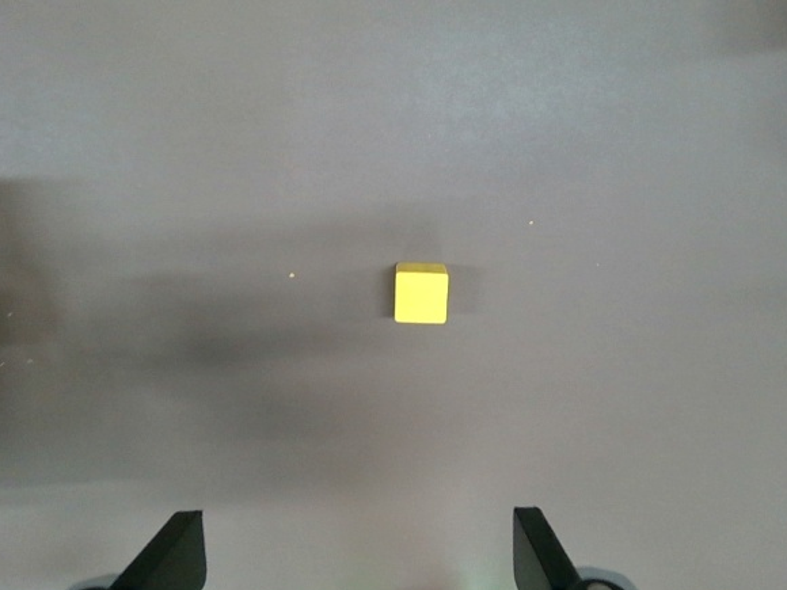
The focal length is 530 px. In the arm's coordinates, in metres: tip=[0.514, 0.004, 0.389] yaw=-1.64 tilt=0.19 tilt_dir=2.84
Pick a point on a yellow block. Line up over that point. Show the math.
Yellow block: at (421, 293)
Where the gripper would land: (395, 280)
Offset right in the picture ≈ 0.024 m
Offset up in the picture ≈ -0.012 m
Picture right, in the arm's axes = (cos(yaw), sin(yaw)) = (cos(-1.64), sin(-1.64)) = (-0.069, -0.998)
Picture up, in the arm's axes = (-sin(yaw), cos(yaw)) = (0.998, -0.069)
Move = offset right * picture right + offset up * picture up = 0.024 * (-0.069, -0.998) + (-0.012) * (0.998, -0.069) = (-0.014, -0.023) m
Goal = tip + move = (0.514, 0.004) + (-0.014, -0.023) = (0.500, -0.019) m
Length of the move = sqrt((-0.014)^2 + (-0.023)^2) = 0.027 m
Lined up to begin with (within 0.02 m)? 0.027 >= 0.02, so no
